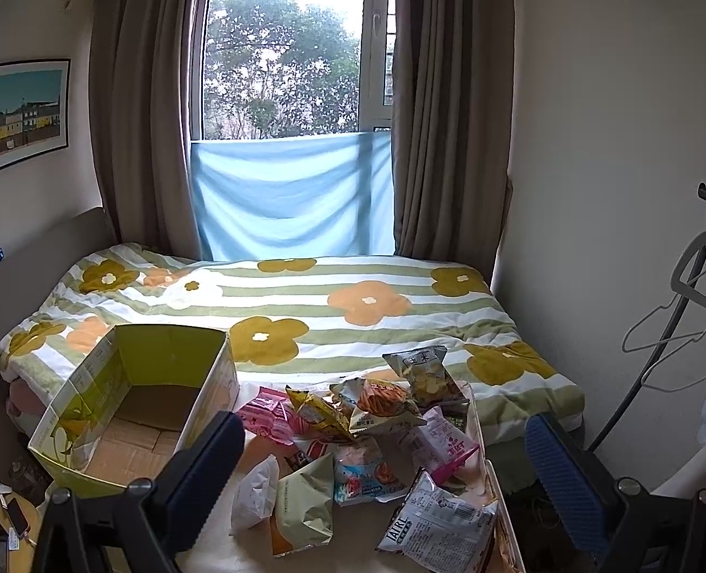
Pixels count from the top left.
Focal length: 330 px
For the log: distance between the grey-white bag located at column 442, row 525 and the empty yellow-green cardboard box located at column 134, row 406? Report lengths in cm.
approx. 54.4 centimetres
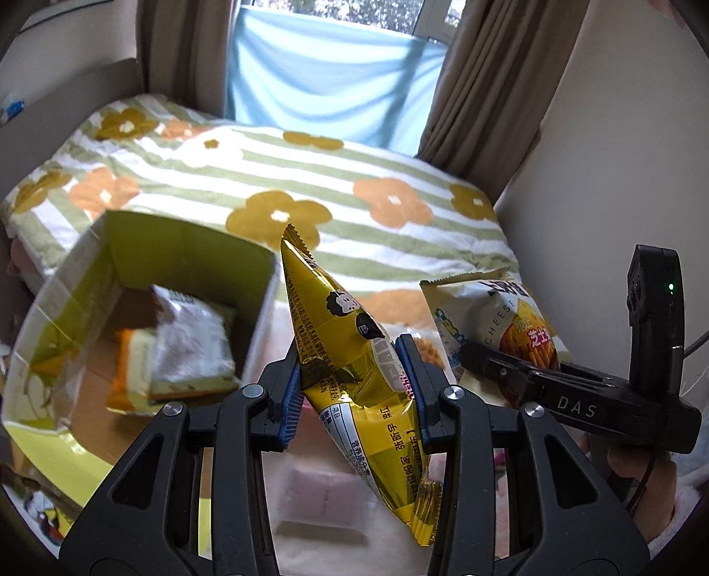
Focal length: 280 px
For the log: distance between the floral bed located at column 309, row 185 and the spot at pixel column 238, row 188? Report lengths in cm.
approx. 23.9 centimetres
